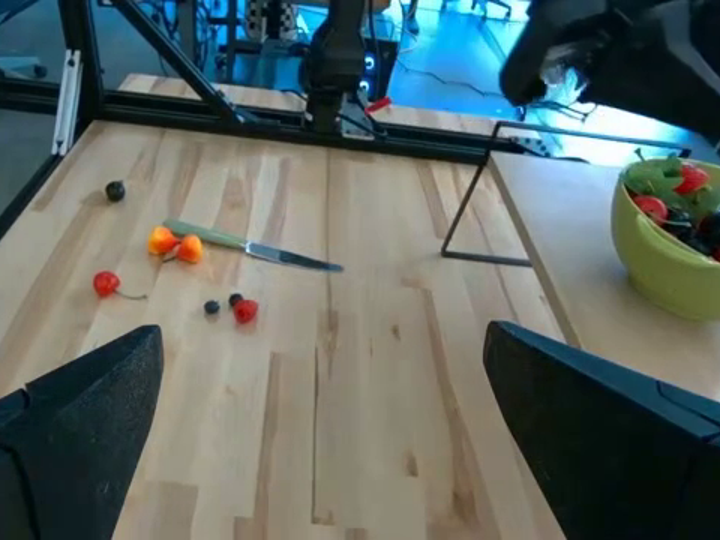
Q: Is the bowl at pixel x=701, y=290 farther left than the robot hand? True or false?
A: False.
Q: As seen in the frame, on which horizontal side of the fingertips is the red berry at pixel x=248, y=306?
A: Left.
